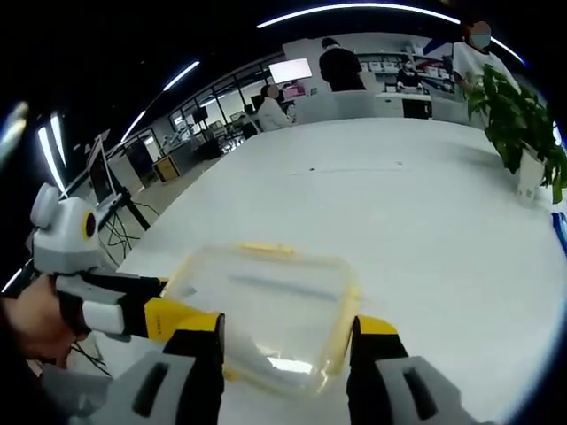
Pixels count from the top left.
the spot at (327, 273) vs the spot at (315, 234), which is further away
The spot at (315, 234).
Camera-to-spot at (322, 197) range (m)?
0.327 m.
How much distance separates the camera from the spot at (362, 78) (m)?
1.760 m.
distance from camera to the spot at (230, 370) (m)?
0.126 m.
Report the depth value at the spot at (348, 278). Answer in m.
0.188 m.
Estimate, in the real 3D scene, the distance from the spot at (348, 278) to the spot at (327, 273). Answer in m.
0.024 m.
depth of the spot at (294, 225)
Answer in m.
0.294 m.
